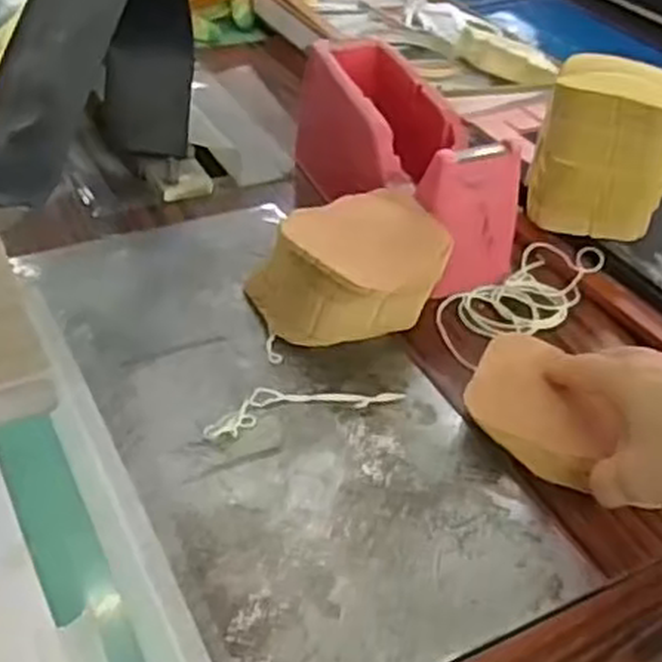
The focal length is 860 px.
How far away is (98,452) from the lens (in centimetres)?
42.6

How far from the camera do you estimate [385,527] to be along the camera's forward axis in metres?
0.405

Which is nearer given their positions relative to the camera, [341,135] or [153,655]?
[153,655]

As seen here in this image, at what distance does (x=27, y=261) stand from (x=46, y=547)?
227 millimetres

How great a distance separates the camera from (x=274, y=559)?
0.387 meters

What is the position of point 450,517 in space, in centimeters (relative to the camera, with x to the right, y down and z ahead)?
(5.7, 8.9, 41.1)

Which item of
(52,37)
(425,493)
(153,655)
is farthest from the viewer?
(52,37)

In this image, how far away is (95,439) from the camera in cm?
43.1

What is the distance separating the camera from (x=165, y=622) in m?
0.359

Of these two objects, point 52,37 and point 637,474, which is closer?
point 637,474

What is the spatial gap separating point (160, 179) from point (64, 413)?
0.225m

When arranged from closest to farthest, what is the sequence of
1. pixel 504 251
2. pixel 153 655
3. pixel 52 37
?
pixel 153 655, pixel 52 37, pixel 504 251

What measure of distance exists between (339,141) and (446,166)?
124 millimetres

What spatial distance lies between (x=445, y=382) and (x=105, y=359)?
0.191 metres

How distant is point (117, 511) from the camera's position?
40.1 cm

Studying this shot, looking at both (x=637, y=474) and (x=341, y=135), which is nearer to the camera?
(x=637, y=474)

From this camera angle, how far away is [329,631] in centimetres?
36.1

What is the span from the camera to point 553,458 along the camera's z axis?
0.430 meters

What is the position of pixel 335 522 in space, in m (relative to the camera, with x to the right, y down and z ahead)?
(0.002, 0.090, 0.405)

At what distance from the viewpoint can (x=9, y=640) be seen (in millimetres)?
344

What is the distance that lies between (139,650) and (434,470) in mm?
166

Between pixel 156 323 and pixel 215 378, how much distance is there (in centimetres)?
6.3

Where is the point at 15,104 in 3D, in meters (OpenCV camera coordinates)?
(-0.162, -0.117, 0.442)
